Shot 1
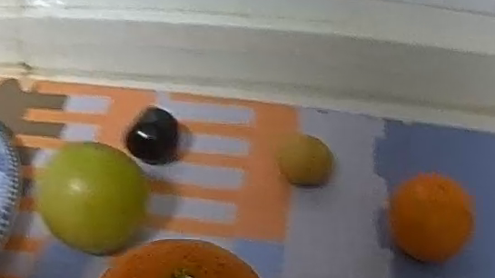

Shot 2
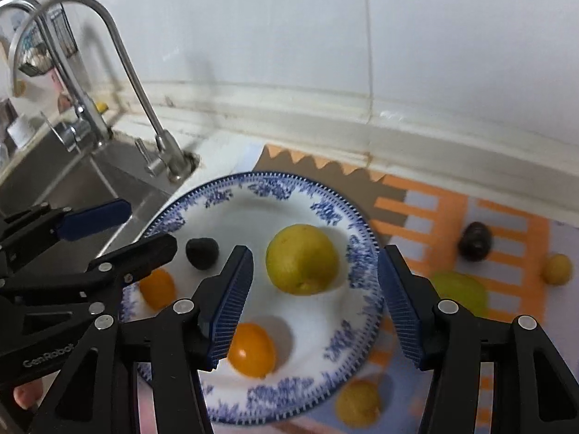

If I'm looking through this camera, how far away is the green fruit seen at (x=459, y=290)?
That's 135 mm.
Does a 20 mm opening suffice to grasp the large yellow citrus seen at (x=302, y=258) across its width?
no
